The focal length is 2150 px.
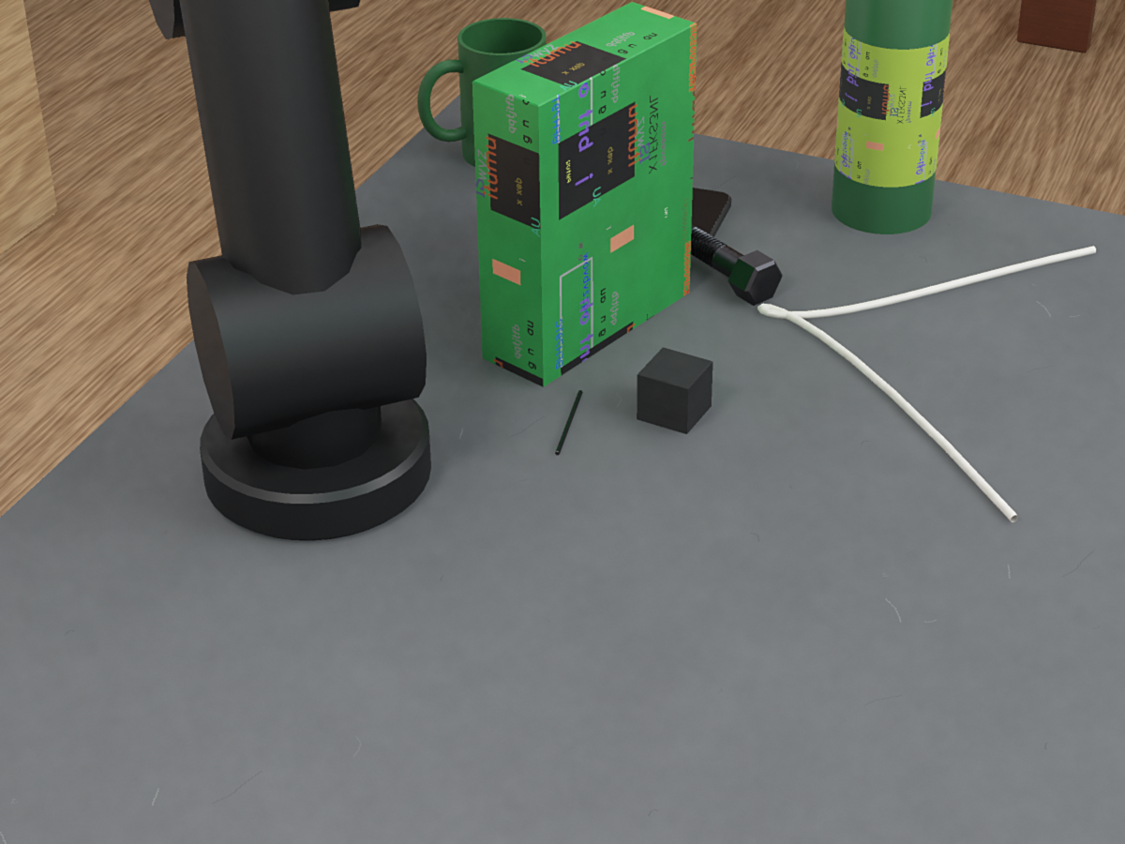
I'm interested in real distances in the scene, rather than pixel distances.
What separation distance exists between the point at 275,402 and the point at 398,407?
0.405 feet

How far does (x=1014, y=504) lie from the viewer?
1.333 meters

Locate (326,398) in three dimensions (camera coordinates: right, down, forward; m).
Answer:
(-0.139, -0.014, 1.273)

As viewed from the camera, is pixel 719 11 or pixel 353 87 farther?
pixel 719 11

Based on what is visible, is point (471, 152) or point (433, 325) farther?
point (471, 152)

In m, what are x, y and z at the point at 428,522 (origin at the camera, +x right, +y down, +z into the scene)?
(-0.082, 0.062, 1.323)

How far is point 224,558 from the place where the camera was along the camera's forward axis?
1.296 metres

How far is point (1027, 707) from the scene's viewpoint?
118.0cm

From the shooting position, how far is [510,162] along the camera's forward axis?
136.6cm

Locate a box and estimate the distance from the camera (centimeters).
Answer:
[584, 189], 139.6 centimeters

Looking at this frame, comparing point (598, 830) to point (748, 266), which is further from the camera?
point (748, 266)

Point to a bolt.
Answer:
(741, 269)

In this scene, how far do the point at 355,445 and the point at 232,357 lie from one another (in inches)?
4.48

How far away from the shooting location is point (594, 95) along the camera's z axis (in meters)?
1.366

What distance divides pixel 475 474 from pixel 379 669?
0.630ft

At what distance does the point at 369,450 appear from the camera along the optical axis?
1326 millimetres

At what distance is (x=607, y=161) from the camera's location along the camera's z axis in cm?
140.4

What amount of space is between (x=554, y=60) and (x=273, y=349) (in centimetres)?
28.4

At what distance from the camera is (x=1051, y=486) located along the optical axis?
4.421 ft
